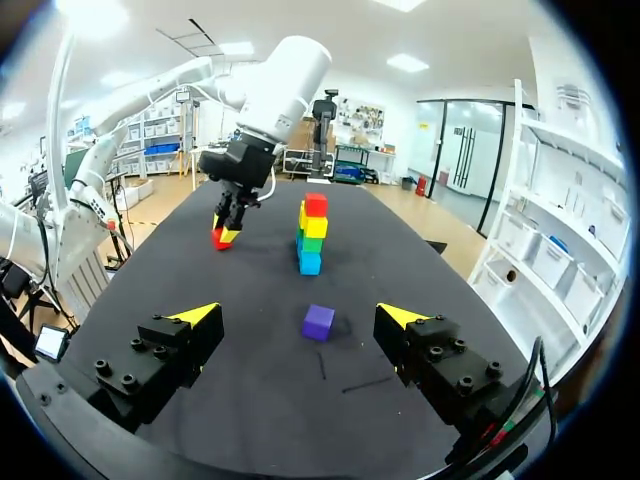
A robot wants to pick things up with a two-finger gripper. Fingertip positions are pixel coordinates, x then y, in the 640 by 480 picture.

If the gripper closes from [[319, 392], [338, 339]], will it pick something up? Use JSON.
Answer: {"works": false, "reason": "misses"}

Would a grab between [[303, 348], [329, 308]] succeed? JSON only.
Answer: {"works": true}

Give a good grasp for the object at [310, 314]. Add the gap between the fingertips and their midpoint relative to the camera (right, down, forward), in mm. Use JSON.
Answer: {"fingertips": [[296, 320], [338, 332]], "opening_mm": 52, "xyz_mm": [13, 112, 235]}

